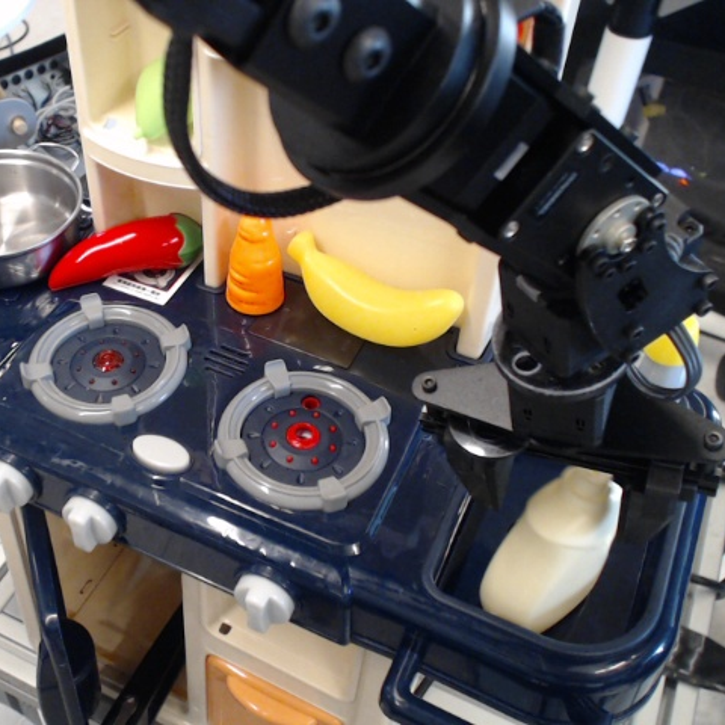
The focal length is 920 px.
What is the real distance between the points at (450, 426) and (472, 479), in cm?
2.7
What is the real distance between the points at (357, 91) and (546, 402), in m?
0.162
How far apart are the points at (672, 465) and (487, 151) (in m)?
0.164
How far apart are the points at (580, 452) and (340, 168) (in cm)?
18.9
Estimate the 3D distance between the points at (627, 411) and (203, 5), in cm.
22.3
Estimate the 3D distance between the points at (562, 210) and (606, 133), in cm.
1.8
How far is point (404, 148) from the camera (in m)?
0.157
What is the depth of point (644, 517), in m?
0.316
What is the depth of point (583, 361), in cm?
25.4
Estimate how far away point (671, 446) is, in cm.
28.9
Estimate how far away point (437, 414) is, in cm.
33.6
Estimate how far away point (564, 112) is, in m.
0.190
